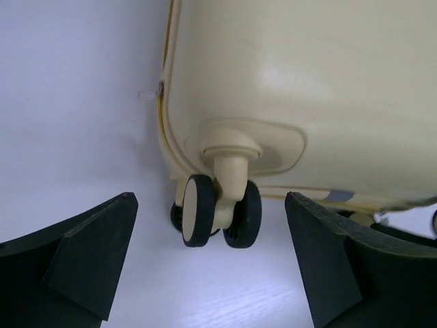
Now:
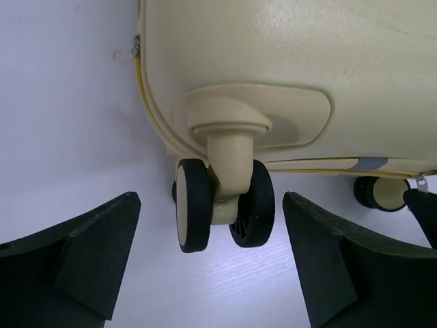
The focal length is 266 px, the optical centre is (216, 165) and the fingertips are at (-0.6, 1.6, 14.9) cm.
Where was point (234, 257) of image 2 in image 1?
[221, 280]
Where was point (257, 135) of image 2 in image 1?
[251, 159]
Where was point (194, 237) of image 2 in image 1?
[200, 231]
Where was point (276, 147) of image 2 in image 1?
[263, 173]
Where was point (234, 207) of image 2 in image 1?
[230, 213]
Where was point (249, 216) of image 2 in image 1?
[242, 220]
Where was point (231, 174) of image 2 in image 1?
[231, 184]
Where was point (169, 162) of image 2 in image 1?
[171, 187]
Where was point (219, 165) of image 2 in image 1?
[223, 177]
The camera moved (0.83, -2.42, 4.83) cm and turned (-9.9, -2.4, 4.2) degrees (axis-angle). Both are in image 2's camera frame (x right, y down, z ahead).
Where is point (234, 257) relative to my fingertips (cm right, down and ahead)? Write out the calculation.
Match in image 1: (221, 280)
Lens distortion: small
Corrected for the turn = (221, 280) rotated by (9.9, 2.4, -4.2) degrees = (238, 228)
Shift in y = 228 - 257 = -29 px
Pixels from centre = 228 - 165 = 63 px
Depth = (focal length * move down - pixels from centre * move ahead) / shift = (266 * (-2.42) - 63 * 4.83) / (-29) = (-643.72 - 304.29) / (-29) = -948.01 / (-29) = 32.7 cm
Right of the camera = (x - centre x) * depth / focal length = (234 - 216) * 32.7 / 266 = 2.2 cm
Down from the camera = (y - centre y) * depth / focal length = (257 - 165) * 32.7 / 266 = 11.3 cm
From the fingertips = (right, down, depth) - fingertips = (2.2, 11.3, 32.7) - (-0.6, 1.6, 14.9) = (2.8, 9.7, 17.8) cm
Would the fingertips close on that exact spot? no
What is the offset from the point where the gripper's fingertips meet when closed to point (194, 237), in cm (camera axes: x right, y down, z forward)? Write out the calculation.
Match in image 1: (200, 231)
Lens distortion: small
Corrected for the turn = (200, 231) rotated by (9.9, 2.4, -4.2) degrees = (215, 184)
Shift in y = 184 - 237 = -53 px
Pixels from centre = 184 - 165 = 19 px
Depth = (focal length * move down - pixels from centre * move ahead) / shift = (266 * (-2.42) - 19 * 4.83) / (-53) = (-643.72 - 91.77) / (-53) = -735.49 / (-53) = 13.9 cm
Right of the camera = (x - centre x) * depth / focal length = (194 - 216) * 13.9 / 266 = -1.1 cm
Down from the camera = (y - centre y) * depth / focal length = (237 - 165) * 13.9 / 266 = 3.8 cm
From the fingertips = (right, down, depth) - fingertips = (-1.1, 3.8, 13.9) - (-0.6, 1.6, 14.9) = (-0.5, 2.2, -1.0) cm
Would the fingertips close on that exact spot? yes
